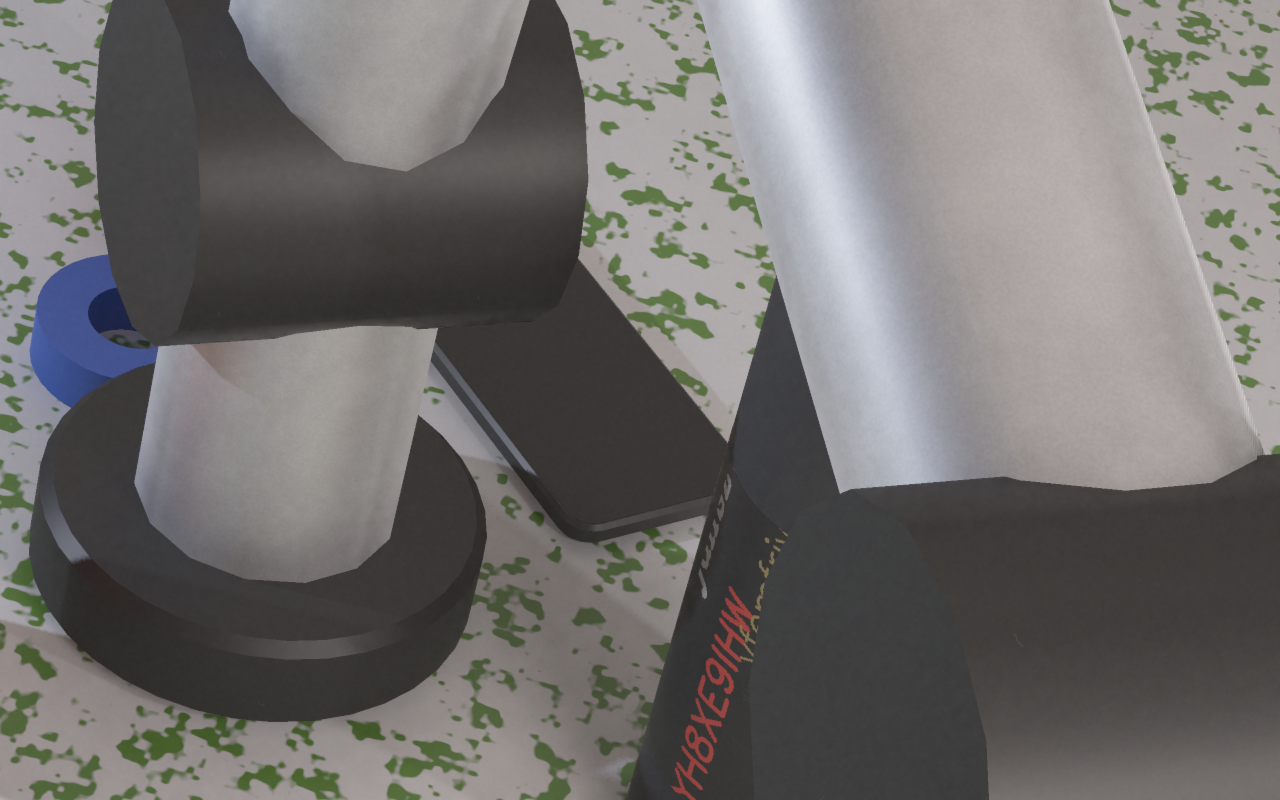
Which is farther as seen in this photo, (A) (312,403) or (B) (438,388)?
(B) (438,388)

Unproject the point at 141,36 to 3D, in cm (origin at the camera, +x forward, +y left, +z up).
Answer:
(134.5, 14.5, 10.6)

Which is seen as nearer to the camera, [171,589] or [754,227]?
[171,589]

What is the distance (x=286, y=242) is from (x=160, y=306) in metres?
0.05

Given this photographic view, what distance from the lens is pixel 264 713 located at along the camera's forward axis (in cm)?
142.3

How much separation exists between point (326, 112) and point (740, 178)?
1.335 ft

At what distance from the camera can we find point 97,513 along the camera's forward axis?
4.707 ft

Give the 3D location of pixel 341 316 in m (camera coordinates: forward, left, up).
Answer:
(1.348, 0.087, 0.024)

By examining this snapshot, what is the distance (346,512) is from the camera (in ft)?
4.65

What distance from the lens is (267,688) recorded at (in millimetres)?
1416

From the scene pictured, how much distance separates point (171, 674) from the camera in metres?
1.42

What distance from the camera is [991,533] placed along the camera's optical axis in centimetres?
85.7

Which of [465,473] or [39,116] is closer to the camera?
[465,473]

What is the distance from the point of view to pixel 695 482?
154.6 cm

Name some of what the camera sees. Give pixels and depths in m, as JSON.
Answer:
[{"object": "phone", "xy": [586, 415], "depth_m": 1.561}]

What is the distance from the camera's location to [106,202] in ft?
4.57

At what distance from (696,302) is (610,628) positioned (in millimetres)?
178

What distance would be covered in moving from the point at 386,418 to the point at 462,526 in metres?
0.08
